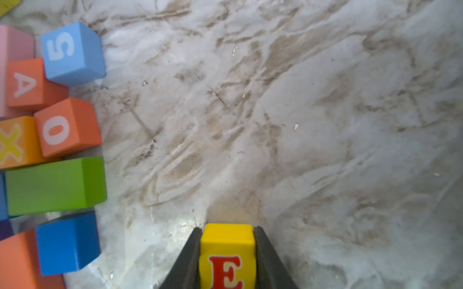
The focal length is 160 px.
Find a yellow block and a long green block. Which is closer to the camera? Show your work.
Yellow block: pixel (227, 257), depth ≈ 7.9 cm
Long green block: pixel (66, 185), depth ≈ 10.0 cm
Compare the depths: 7.9 < 10.0
Closer to the camera: yellow block
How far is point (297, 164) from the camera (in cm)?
9.7
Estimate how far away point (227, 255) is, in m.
0.079
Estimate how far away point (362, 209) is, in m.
0.092
